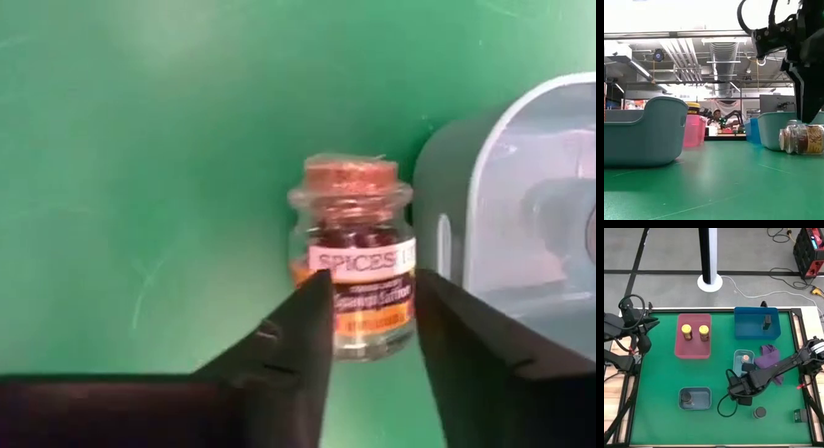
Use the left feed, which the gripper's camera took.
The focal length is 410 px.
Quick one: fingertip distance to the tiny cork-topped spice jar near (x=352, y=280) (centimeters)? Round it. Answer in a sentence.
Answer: The tiny cork-topped spice jar near (x=352, y=280) lies roughly 1 cm from the fingertips.
